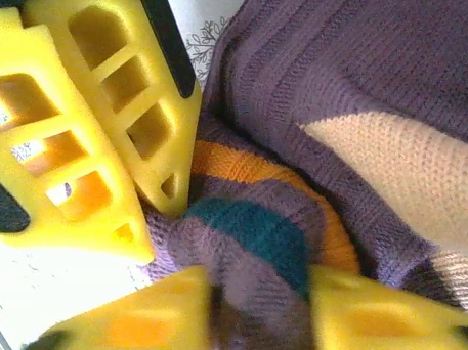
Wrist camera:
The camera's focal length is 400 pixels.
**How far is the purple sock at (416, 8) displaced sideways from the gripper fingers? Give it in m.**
right 0.035 m

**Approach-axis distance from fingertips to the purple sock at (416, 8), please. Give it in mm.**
21 mm

